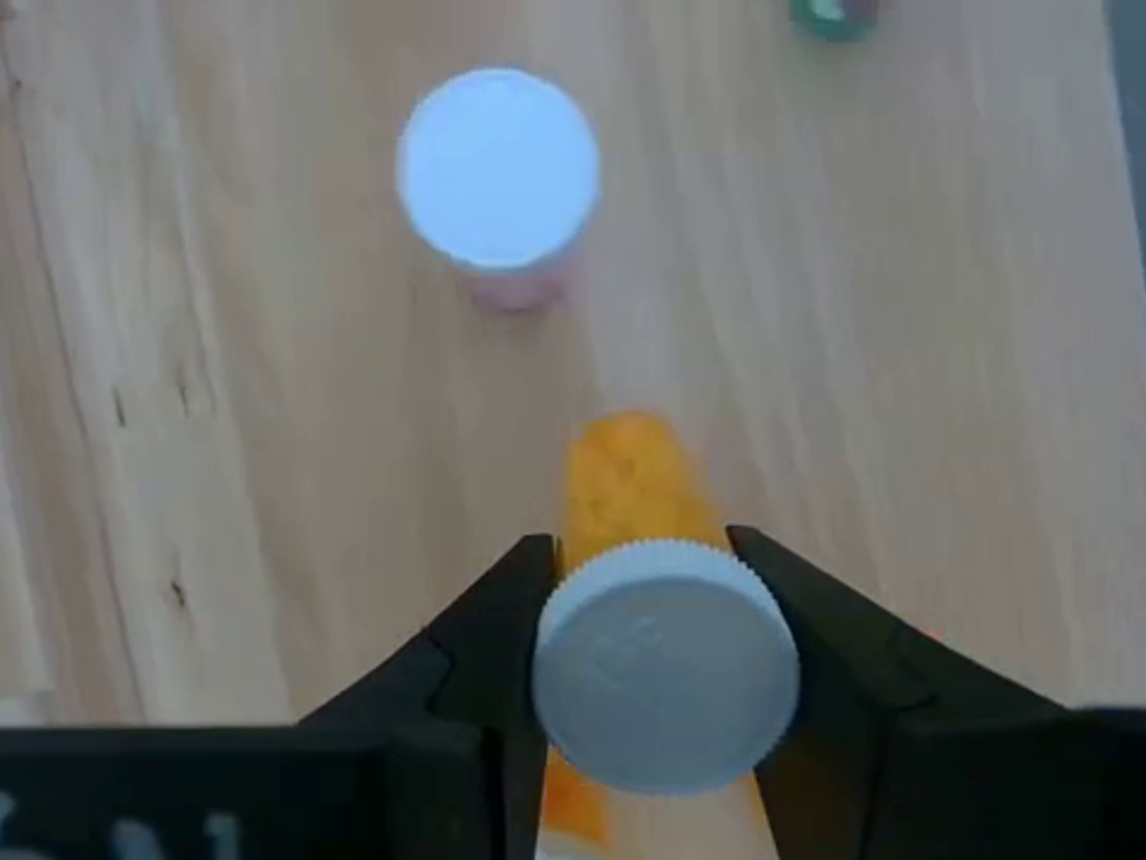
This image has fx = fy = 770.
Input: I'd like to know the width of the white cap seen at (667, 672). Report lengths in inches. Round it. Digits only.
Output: 1
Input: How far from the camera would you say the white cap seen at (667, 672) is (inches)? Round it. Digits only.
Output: 3
